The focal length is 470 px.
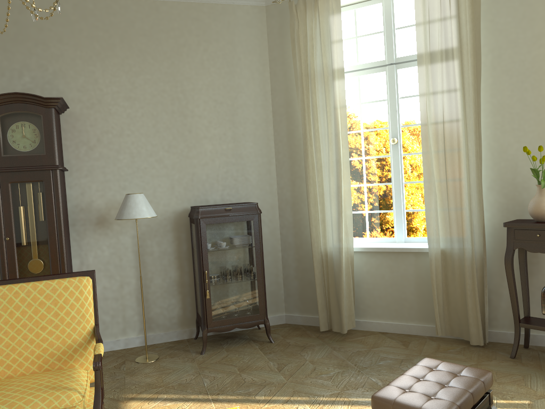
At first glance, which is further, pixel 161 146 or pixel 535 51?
pixel 161 146

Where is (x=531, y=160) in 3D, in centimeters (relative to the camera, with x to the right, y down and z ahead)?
(223, -38, 406)

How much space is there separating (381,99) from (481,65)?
1.12 metres

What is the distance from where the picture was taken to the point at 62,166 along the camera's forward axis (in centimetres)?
418

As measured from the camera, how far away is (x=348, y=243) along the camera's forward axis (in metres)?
4.69

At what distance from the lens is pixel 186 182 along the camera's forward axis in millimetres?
4921

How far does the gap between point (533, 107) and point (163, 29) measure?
3.57 m

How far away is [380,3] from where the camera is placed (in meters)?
4.87

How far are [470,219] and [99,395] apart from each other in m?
3.24

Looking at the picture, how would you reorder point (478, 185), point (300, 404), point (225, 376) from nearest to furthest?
1. point (300, 404)
2. point (225, 376)
3. point (478, 185)

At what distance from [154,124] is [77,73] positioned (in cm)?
86

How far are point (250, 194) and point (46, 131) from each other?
209 centimetres

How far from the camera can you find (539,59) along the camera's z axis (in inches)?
157

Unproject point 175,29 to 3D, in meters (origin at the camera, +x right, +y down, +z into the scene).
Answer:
(-1.00, -1.80, 4.86)

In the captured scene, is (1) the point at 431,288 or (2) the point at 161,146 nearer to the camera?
(1) the point at 431,288

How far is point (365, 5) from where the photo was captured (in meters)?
4.93

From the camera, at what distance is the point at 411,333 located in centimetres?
462

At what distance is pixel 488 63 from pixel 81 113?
12.5 ft

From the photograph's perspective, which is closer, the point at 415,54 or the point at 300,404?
the point at 300,404

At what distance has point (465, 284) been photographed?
13.7ft

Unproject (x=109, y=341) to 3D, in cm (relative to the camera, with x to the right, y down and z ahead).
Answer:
(-163, 136, 471)

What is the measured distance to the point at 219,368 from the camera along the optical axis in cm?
408

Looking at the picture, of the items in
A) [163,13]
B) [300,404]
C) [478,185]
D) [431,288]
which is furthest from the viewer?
[163,13]
